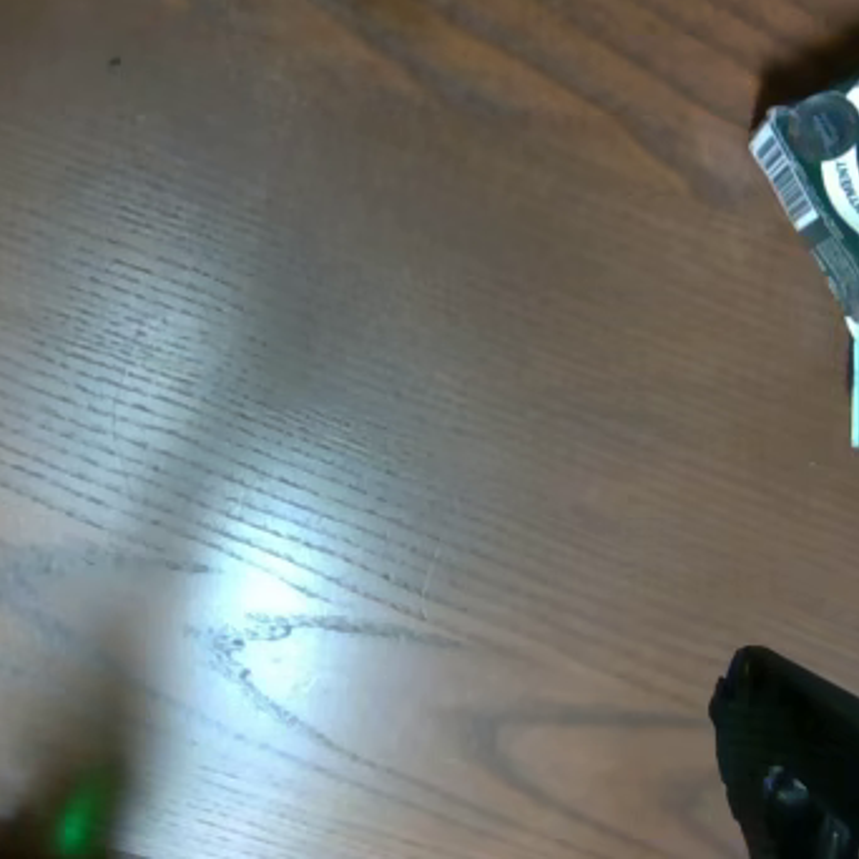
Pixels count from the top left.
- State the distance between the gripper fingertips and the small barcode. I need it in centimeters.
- Approximately 21.5 centimetres.
